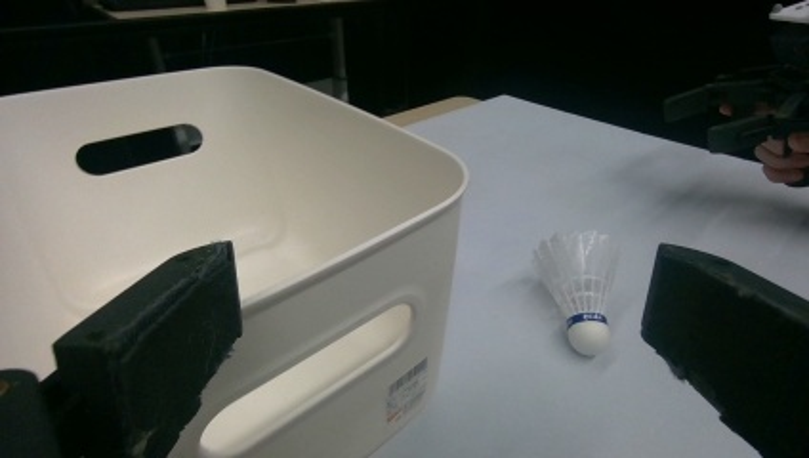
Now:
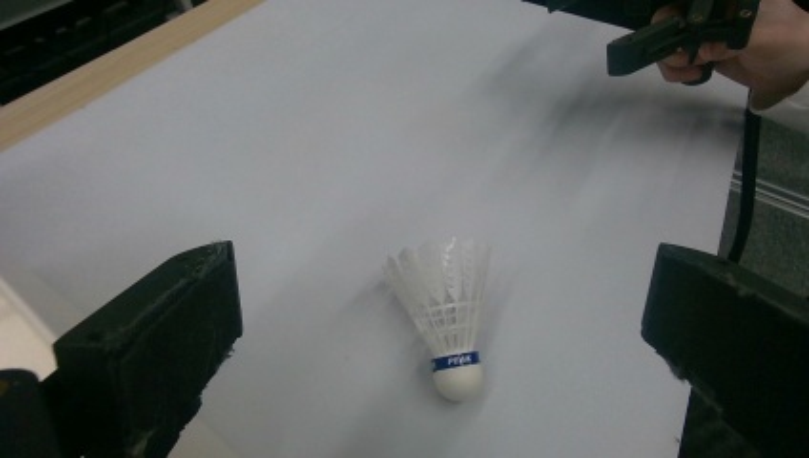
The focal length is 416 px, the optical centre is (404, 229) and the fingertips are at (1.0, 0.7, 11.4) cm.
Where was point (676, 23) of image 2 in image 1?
[766, 118]
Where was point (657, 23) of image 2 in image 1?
[750, 116]
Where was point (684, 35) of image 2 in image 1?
[772, 126]
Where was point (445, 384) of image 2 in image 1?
[575, 337]
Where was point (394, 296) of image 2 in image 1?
[536, 285]
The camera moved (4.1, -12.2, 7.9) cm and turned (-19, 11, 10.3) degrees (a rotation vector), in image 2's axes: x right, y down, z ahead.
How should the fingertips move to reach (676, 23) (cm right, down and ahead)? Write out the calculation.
Match in image 1: (766, 118)
Lens distortion: small
With the camera's turn undone = (766, 118) rotated by (19, -11, -10.3) degrees = (655, -84)
Parallax in y = -84 - 23 = -107 px
Pixels from centre = -84 - 229 = -313 px
Depth = (focal length * move down - pixels from centre * move ahead) / parallax = (416 * (-12.2) - (-313) * 7.9) / (-107) = (-5075.2 - (-2472.7)) / (-107) = -2602.5 / (-107) = 24.3 cm
Right of the camera: about 16.0 cm
Down from the camera: about -12.2 cm
From the fingertips = (right, down, depth) - fingertips = (16.0, -12.2, 24.3) - (1.0, 0.7, 11.4) = (15.0, -12.9, 12.9) cm
If I closed now, would that point be between the fingertips? no
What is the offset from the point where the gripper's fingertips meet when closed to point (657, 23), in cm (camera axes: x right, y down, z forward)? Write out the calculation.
Match in image 1: (750, 116)
Lens distortion: small
With the camera's turn undone = (750, 116) rotated by (19, -11, -10.3) degrees = (640, -85)
Parallax in y = -85 - 23 = -108 px
Pixels from centre = -85 - 229 = -314 px
Depth = (focal length * move down - pixels from centre * move ahead) / parallax = (416 * (-12.2) - (-314) * 7.9) / (-108) = (-5075.2 - (-2480.6)) / (-108) = -2594.6 / (-108) = 24.0 cm
Right of the camera: about 14.7 cm
Down from the camera: about -12.0 cm
From the fingertips = (right, down, depth) - fingertips = (14.7, -12.0, 24.0) - (1.0, 0.7, 11.4) = (13.7, -12.7, 12.6) cm
If I closed now, would that point be between the fingertips? no
